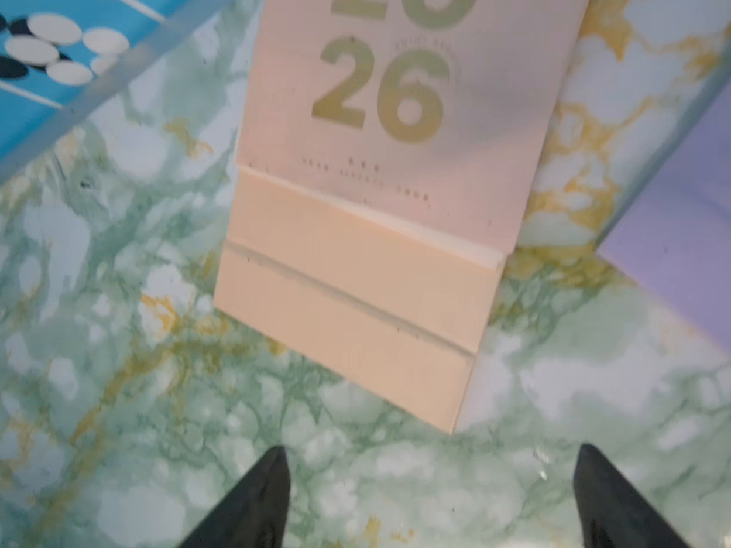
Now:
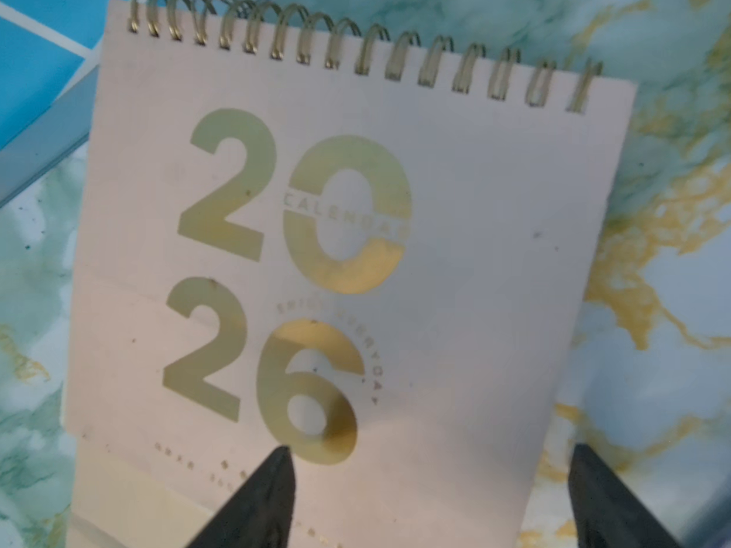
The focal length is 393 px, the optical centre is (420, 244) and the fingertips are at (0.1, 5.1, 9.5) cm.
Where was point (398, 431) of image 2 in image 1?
[469, 108]
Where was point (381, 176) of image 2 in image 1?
out of view
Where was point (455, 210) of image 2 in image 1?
out of view
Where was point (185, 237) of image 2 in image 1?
[335, 14]
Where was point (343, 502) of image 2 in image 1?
[430, 164]
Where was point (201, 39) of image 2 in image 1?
out of view
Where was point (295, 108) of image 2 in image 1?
out of view
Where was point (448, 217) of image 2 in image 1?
out of view
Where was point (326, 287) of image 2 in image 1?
[428, 28]
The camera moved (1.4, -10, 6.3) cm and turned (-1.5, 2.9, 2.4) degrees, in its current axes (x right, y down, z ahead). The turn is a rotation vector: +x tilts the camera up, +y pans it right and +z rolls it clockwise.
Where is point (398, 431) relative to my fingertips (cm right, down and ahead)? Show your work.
Same point in image 1: (469, 108)
Lens distortion: small, but non-square pixels can throw off triangulation
Estimated depth ~ 10.2 cm
Right of the camera ~ -0.6 cm
Down from the camera ~ 4.5 cm
From the fingertips = (right, down, depth) - fingertips = (-0.6, 4.5, 10.2) - (0.1, 5.1, 9.5) = (-0.7, -0.6, 0.7) cm
Would the fingertips close on that exact spot? maybe
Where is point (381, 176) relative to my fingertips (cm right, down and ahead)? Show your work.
Same point in image 1: out of view, so can't triangulate
Estimated depth ~ 9.7 cm
Right of the camera = (x - centre x) * depth / focal length = (381 - 420) * 9.7 / 393 = -1.0 cm
Down from the camera = (y - centre y) * depth / focal length = (176 - 244) * 9.7 / 393 = -1.7 cm
From the fingertips = (right, down, depth) - fingertips = (-1.0, -1.7, 9.7) - (0.1, 5.1, 9.5) = (-1.1, -6.8, 0.2) cm
Would the fingertips close on that exact spot? no
